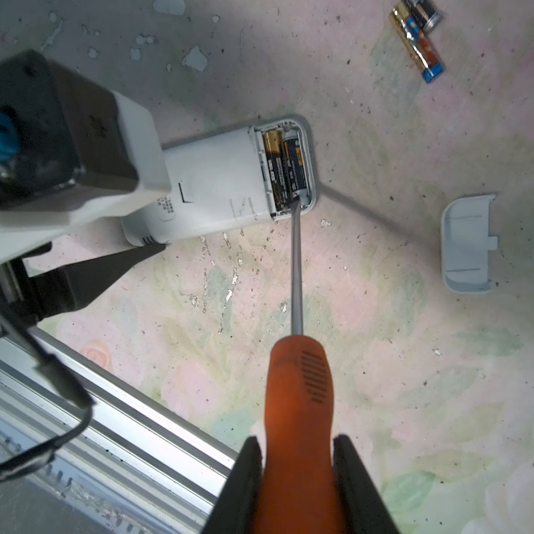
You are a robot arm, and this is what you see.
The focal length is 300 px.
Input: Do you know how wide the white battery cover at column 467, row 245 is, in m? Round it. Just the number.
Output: 0.03
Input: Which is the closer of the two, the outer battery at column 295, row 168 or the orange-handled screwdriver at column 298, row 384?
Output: orange-handled screwdriver
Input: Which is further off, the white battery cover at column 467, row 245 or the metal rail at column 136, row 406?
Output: metal rail
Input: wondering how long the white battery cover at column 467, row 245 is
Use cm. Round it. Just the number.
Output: 6
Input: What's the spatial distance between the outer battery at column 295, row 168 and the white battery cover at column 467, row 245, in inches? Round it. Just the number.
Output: 5
